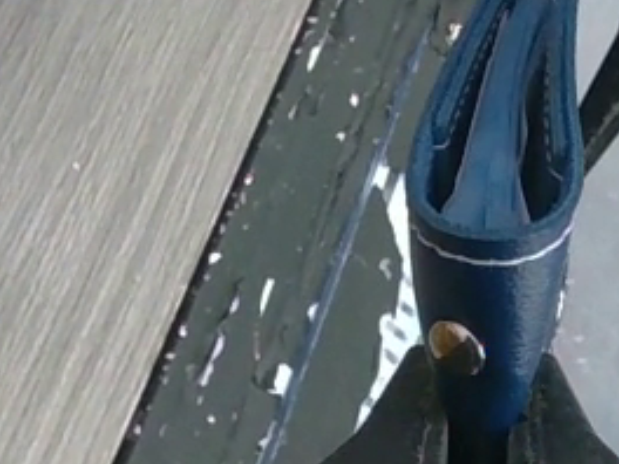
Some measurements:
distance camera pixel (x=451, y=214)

10.1 cm.

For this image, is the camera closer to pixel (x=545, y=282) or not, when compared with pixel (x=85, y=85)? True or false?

True.

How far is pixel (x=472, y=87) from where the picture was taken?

I'd say 11.7 cm.

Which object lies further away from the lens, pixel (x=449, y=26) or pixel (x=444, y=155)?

I'd go with pixel (x=449, y=26).

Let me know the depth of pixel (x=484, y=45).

Depth: 12.4 cm.

